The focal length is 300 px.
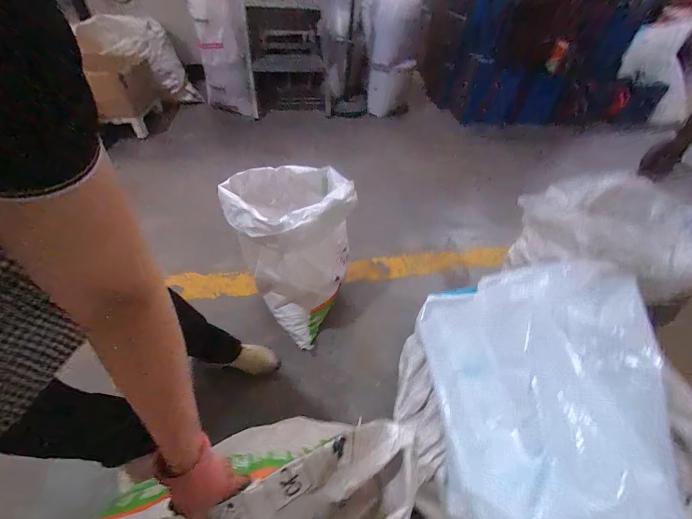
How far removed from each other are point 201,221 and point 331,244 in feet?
2.856

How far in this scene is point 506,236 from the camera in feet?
5.258

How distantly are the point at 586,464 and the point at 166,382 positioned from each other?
0.842m

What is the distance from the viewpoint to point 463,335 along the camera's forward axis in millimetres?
899

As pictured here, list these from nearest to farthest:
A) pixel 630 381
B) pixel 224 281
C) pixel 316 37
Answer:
pixel 630 381
pixel 224 281
pixel 316 37

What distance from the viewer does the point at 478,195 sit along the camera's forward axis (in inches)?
64.08

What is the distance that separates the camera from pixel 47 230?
258mm

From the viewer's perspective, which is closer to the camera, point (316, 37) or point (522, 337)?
point (522, 337)

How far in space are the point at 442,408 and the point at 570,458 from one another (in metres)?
0.291

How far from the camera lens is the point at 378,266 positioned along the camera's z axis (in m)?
1.337

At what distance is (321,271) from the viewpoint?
0.961m

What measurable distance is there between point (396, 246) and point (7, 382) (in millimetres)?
1733

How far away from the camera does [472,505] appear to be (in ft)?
2.268

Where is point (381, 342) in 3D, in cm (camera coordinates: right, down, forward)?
(12.8, 29.7, 106.6)

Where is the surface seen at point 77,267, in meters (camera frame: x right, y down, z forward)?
(-0.249, 0.007, 0.278)

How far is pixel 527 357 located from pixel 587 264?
0.325 metres

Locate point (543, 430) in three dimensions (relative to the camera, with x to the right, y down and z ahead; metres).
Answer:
(0.471, 0.408, 0.713)

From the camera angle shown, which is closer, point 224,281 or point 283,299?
point 283,299

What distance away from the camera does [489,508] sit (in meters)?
0.677

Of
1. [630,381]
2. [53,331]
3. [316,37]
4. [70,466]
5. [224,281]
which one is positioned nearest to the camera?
[53,331]

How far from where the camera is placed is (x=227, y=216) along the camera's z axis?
81.6 centimetres

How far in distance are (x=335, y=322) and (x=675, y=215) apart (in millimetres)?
1120

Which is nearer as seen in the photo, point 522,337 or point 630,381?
point 630,381
